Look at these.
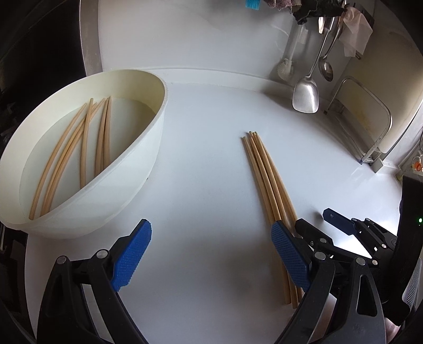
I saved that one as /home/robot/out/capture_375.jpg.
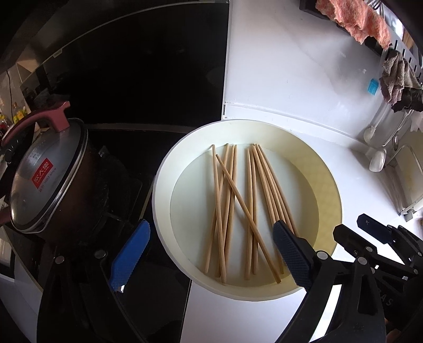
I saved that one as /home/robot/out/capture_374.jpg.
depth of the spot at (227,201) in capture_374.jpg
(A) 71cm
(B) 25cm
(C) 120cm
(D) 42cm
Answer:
B
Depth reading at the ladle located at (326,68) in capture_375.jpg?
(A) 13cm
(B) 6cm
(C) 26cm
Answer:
C
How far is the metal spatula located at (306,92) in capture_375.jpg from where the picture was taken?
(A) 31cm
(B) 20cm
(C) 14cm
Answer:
A
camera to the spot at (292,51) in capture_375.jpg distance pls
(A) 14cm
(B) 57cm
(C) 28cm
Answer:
C
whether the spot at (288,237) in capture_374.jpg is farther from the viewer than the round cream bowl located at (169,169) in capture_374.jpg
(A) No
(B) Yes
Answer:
A
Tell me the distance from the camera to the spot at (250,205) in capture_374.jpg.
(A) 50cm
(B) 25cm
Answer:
B
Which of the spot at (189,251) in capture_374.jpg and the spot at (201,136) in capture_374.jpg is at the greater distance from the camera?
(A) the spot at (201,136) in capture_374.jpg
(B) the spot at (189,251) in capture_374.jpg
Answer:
A
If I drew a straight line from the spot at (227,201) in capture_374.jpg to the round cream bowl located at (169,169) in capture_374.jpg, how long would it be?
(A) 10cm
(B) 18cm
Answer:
A
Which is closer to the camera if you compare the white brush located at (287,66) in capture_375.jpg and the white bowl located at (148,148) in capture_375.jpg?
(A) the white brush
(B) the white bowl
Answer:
B
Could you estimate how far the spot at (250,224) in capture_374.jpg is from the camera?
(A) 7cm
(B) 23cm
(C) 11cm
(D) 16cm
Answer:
B
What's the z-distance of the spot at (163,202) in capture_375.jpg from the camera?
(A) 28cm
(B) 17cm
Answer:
B
